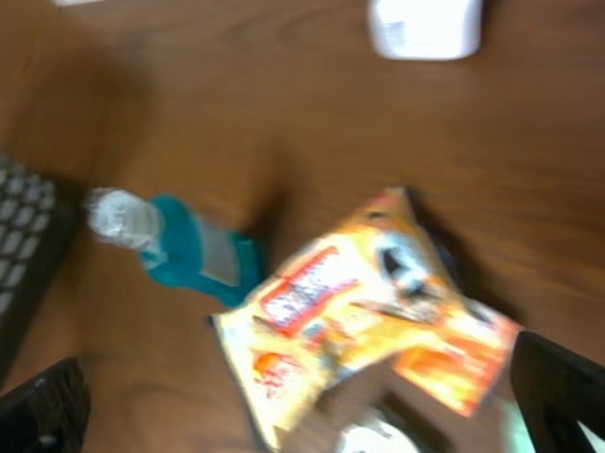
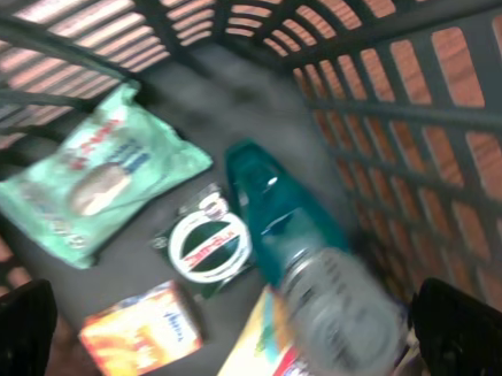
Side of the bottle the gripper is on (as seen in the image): left
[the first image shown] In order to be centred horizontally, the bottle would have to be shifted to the right.
